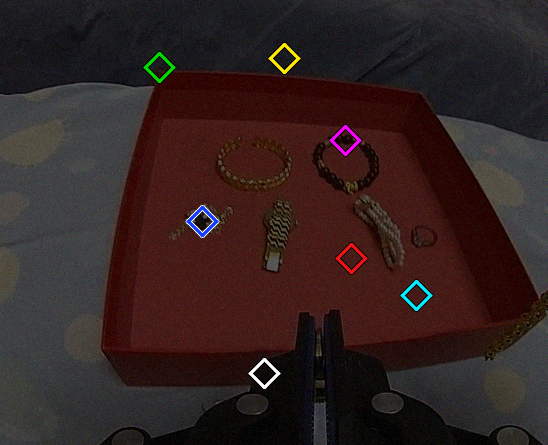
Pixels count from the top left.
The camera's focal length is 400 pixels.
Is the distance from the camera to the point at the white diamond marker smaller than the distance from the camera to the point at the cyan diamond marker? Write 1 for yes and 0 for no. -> 1
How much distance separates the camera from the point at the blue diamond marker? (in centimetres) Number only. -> 26.7
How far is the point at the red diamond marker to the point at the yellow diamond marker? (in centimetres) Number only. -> 60.0
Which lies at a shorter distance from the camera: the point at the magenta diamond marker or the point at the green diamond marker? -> point at the magenta diamond marker
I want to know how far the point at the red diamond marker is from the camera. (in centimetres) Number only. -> 26.8
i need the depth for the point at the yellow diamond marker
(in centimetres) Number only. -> 75.3
